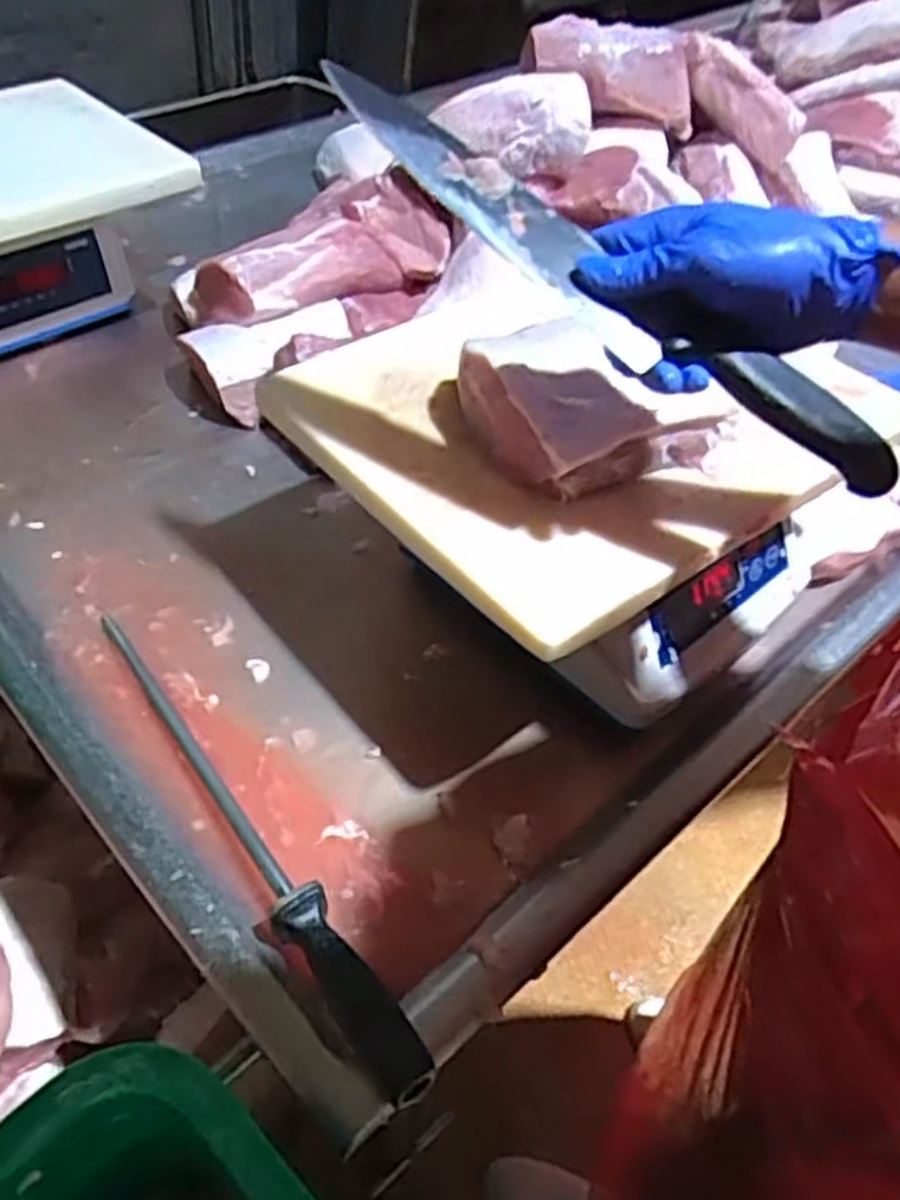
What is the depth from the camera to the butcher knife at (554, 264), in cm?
45.7
